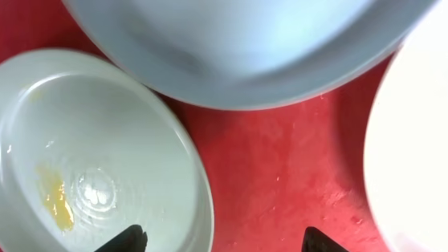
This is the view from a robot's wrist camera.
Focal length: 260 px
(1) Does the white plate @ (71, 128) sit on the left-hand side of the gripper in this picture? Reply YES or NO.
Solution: YES
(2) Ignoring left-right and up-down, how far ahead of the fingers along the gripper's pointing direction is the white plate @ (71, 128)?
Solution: ~3.7 inches
